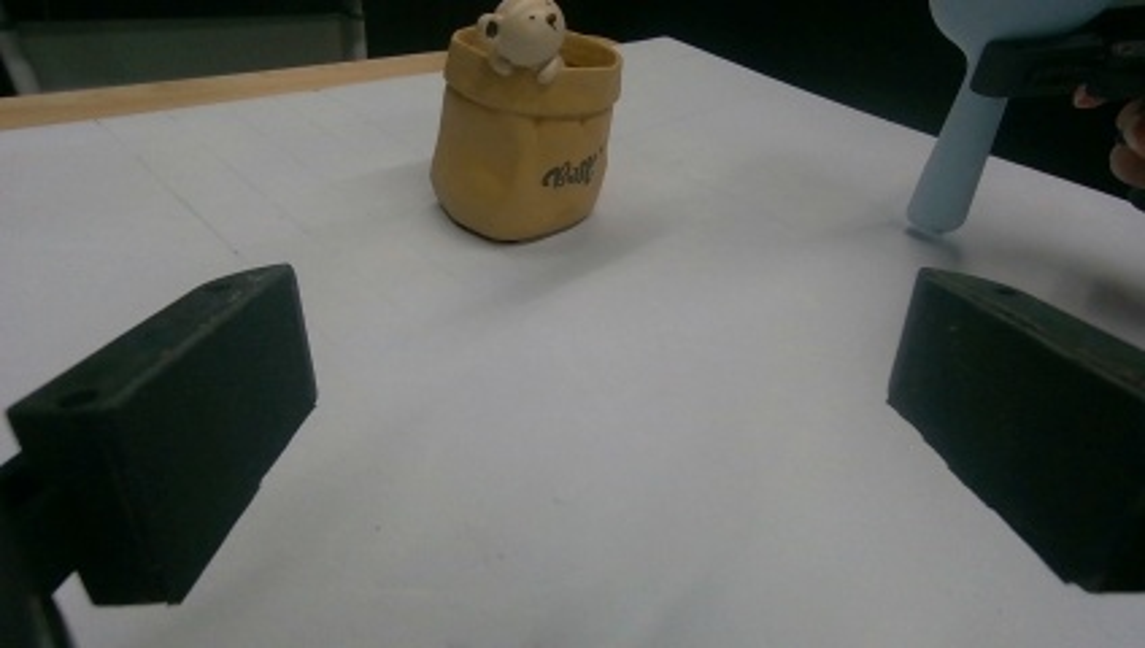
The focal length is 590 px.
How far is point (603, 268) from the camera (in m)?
0.268
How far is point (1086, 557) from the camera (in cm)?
6.1
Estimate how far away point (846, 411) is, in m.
0.218
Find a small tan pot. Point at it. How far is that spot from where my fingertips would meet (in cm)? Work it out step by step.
Where the fingertips would meet: at (599, 299), depth ≈ 10.8 cm
Small tan pot: at (522, 136), depth ≈ 24.0 cm
Ahead = object depth − fingertip depth = 24.0 − 10.8 = 13.2 cm
Right of the fingertips ≈ -2.6 cm
Down from the fingertips ≈ -7.3 cm
Total distance = √(ahead² + right² + down²) = √(13.2² + (-2.6)² + (-7.3)²) = 15.3 cm
